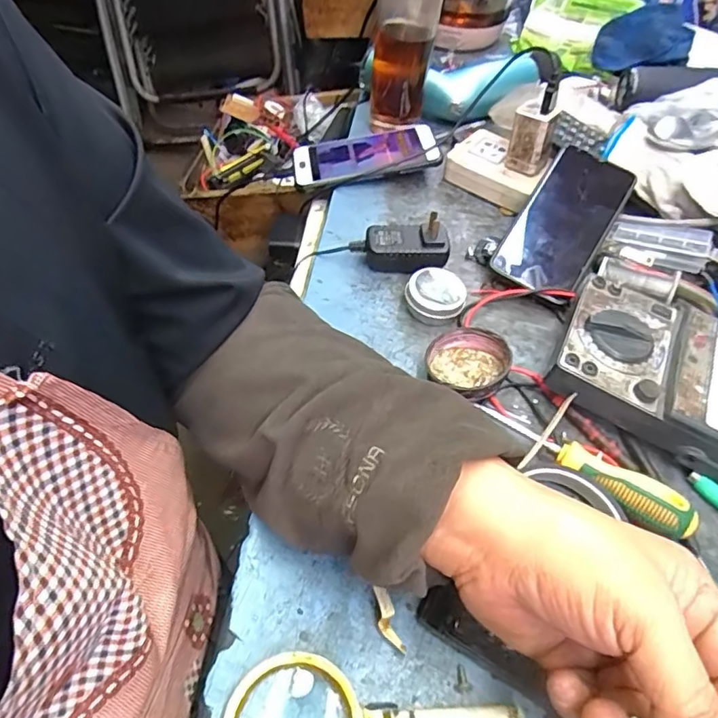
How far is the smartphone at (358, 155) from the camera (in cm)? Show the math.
Opposite edges: (293, 170), (436, 142)
True size parallel to the image plane ≈ 15.6 cm
Size in the image = √((436 - 293)² + (170 - 142)²) = 146 px
Focal length ≈ 540 px
Distance = focal length × true size / size in the image = 540 × 15.6 / 146 = 57.7 cm
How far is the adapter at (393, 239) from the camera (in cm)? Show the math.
Opposite edges: (350, 251), (446, 229)
True size parallel to the image plane ≈ 8.6 cm
Size in the image = √((446 - 350)² + (251 - 229)²) = 98 px
Distance = focal length × true size / size in the image = 540 × 8.6 / 98 = 47.4 cm
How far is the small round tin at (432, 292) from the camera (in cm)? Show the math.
Opposite edges: (403, 295), (467, 295)
True size parallel to the image plane ≈ 5.4 cm
Size in the image = 467 - 403 = 64 px
Distance = focal length × true size / size in the image = 540 × 5.4 / 64 = 45.6 cm
